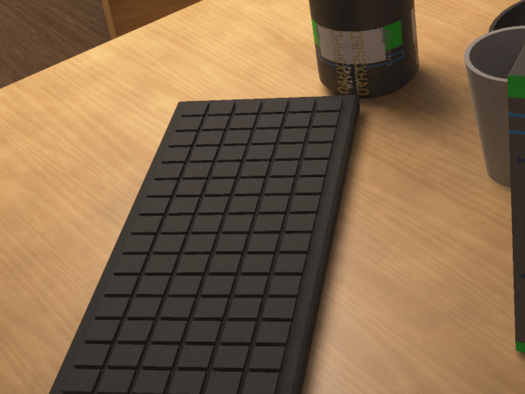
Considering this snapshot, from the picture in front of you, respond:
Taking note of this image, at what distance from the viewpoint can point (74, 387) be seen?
59.4 cm

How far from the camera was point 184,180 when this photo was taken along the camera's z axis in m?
0.737

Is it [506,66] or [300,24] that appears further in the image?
[300,24]

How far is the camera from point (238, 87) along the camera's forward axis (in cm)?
85.9

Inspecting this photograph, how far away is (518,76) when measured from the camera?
19.63 inches

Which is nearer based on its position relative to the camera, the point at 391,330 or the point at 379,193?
the point at 391,330

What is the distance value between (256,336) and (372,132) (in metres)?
0.222

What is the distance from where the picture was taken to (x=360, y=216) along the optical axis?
2.318 ft

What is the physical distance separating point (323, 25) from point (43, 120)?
0.224 m

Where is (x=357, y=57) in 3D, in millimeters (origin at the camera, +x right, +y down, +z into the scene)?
(65, -95, 794)

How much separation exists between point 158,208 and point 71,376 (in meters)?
0.147

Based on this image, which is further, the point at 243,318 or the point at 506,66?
the point at 506,66

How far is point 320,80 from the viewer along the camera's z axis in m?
0.836

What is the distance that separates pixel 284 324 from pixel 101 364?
3.85 inches

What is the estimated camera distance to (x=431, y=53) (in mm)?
857

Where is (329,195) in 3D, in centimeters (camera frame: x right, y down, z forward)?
(4.1, -0.1, 70.5)

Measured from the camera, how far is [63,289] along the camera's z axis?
691mm
